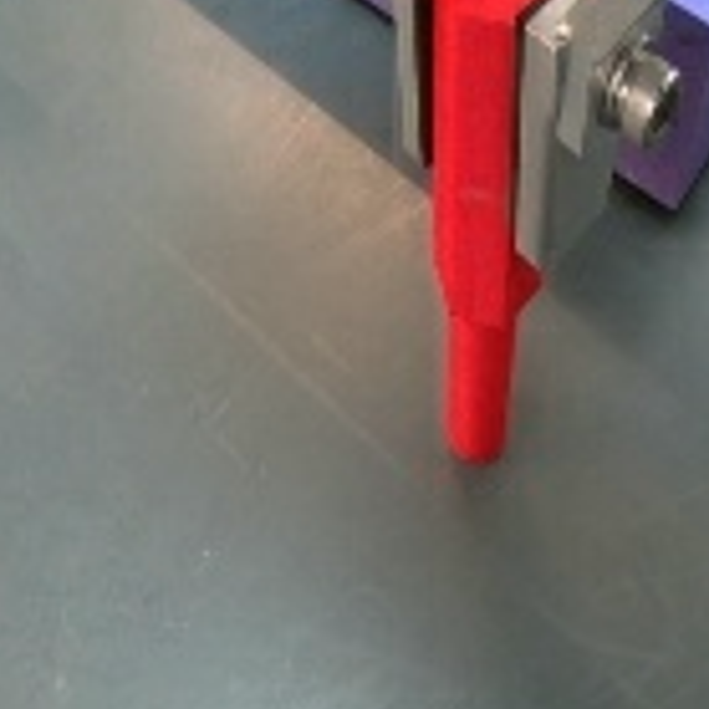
closest to lens, point <38, 267> or point <522, 22> ... Point <522, 22>.
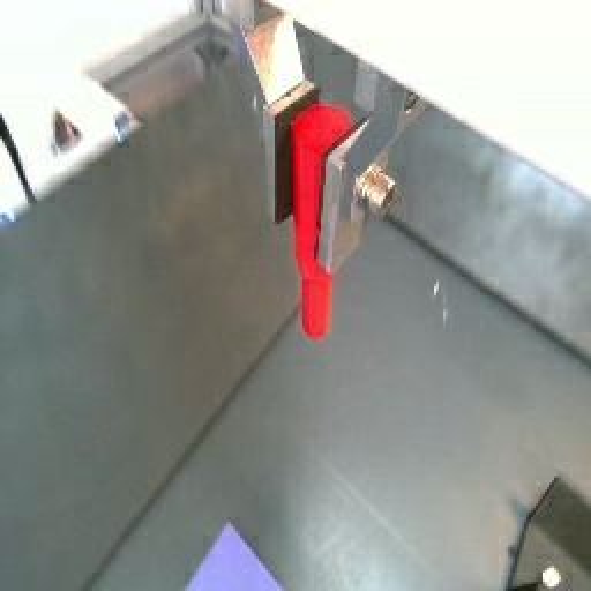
closest to lens, point <446, 84> or point <481, 328> ... Point <446, 84>.
